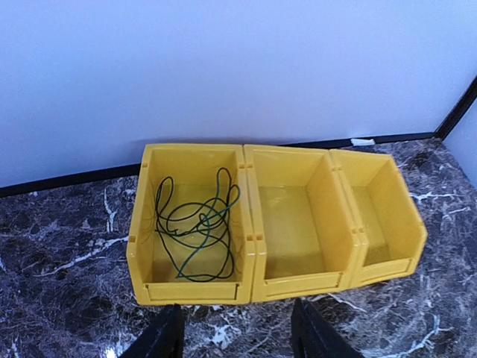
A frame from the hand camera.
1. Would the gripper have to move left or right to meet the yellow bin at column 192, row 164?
From the hand's current position, the yellow bin at column 192, row 164 is to the left.
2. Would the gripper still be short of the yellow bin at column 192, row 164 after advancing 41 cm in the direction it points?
No
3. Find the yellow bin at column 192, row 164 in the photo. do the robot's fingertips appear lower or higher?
The robot's fingertips are lower in the photo.
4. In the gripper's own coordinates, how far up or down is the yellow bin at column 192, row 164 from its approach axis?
The TCP, moving up or down in the gripper's frame to center on the yellow bin at column 192, row 164, needs to go 2.6 cm down.
